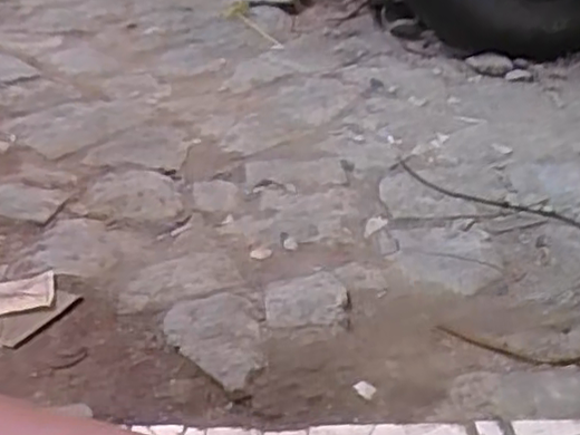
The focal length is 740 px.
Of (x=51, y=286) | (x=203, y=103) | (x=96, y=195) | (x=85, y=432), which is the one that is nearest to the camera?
(x=85, y=432)

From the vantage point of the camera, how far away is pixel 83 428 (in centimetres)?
22.8

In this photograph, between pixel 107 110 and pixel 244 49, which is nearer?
pixel 107 110

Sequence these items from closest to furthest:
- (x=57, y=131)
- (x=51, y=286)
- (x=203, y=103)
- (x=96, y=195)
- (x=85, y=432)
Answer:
(x=85, y=432) → (x=51, y=286) → (x=96, y=195) → (x=57, y=131) → (x=203, y=103)

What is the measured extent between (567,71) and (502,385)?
2.639ft

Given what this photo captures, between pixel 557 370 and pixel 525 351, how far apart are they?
0.051 meters

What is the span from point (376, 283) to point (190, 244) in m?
0.281

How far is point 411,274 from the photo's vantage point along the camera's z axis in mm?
1064

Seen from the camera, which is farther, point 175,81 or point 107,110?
point 175,81

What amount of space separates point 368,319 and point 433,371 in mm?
117

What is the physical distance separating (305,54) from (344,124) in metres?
0.269

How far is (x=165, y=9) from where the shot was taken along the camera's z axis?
1807 millimetres

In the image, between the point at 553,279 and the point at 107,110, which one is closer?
the point at 553,279

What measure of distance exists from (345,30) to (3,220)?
843 millimetres

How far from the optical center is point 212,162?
1329 mm

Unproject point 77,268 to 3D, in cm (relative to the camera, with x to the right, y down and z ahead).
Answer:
(-29.9, 7.2, 105.5)

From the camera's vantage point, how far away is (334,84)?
59.01 inches

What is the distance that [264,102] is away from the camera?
1462 millimetres

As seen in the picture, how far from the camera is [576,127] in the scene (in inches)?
52.63

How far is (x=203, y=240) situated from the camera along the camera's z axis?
44.09 inches

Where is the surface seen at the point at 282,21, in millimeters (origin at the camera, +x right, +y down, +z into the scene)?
(-16, -443, 1689)

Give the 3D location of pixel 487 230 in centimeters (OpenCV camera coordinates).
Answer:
(30.6, 2.0, 113.8)

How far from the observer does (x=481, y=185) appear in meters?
1.237
